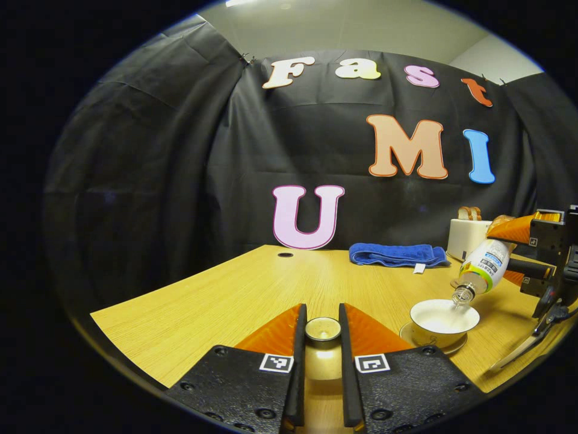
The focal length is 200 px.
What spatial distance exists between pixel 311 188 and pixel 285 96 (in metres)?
0.59

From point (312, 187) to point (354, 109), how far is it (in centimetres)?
46.4

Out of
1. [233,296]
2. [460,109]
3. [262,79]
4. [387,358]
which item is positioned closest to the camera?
[387,358]

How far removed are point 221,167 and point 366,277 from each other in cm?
77.8

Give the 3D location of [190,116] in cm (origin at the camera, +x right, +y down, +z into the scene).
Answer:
(-46.0, -49.4, 66.3)

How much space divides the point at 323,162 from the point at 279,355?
0.79 m

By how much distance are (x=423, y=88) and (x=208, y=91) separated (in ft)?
3.56

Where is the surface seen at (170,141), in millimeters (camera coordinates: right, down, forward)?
(-494, -334, 618)

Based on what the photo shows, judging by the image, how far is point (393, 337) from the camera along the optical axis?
8.1 centimetres

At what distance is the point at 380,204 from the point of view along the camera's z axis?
0.71 meters

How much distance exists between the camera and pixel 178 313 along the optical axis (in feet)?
0.72

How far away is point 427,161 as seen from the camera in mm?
631

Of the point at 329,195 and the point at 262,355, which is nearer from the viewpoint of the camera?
the point at 262,355

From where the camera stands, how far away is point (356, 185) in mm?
738

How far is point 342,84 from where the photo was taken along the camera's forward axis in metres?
0.72

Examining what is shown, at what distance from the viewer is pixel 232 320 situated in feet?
0.74

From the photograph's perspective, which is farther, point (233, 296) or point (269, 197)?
point (269, 197)

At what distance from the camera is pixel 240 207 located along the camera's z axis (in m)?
0.87

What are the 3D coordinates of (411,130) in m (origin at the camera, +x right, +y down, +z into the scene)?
(0.519, -0.447, 0.646)

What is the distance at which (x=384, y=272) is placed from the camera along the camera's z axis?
0.45 m

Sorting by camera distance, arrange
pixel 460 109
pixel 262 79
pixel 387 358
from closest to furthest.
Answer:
pixel 387 358, pixel 460 109, pixel 262 79

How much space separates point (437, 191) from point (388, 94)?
57.9cm

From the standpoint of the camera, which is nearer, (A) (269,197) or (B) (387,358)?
(B) (387,358)
